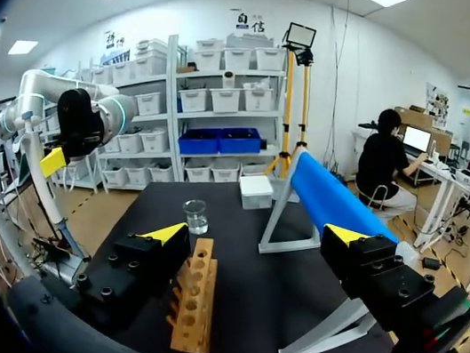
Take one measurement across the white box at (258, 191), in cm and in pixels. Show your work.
True span: about 10.8 cm
Endpoints: (240, 193), (273, 191)
Span in the image = sqrt((273 - 240)^2 + (193 - 191)^2) = 33 px
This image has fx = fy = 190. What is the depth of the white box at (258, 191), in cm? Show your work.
Depth = focal length * true span / span in the image = 190 * 10.8 / 33 = 62.2 cm
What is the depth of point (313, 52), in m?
2.137
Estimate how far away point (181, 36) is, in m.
1.889
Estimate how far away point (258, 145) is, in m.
1.906
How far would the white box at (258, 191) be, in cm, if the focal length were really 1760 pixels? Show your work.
Depth = focal length * true span / span in the image = 1760 * 10.8 / 33 = 576.0 cm
